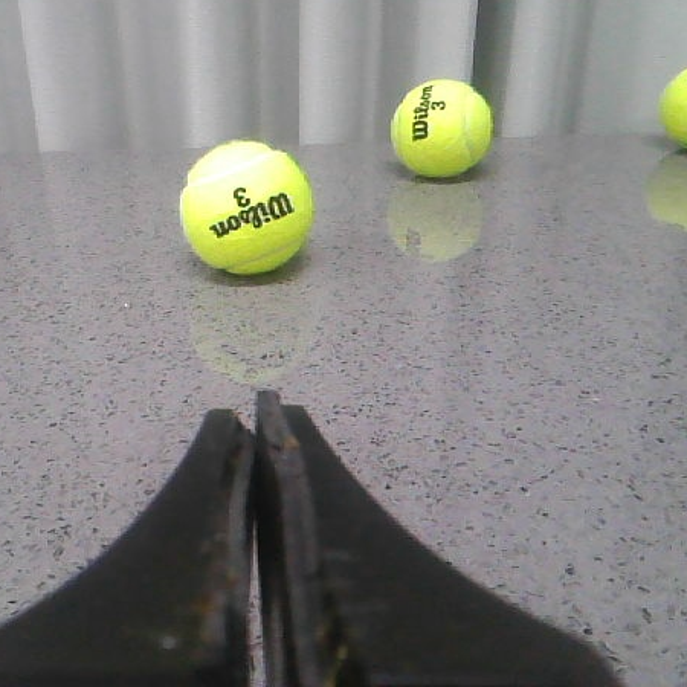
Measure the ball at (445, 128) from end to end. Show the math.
Real size: about 6.8 cm
Edges: (391, 128), (492, 128)
Size in pixels = 492 - 391 = 101 px
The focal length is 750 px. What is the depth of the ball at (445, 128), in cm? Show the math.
Distance = focal length * real size / size in pixels = 750 * 6.8 / 101 = 50.5 cm
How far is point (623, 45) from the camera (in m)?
0.639
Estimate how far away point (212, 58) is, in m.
0.627
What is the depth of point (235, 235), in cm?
36.2
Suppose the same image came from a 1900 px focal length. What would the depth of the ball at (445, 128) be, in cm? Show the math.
Distance = focal length * real size / size in pixels = 1900 * 6.8 / 101 = 127.9 cm
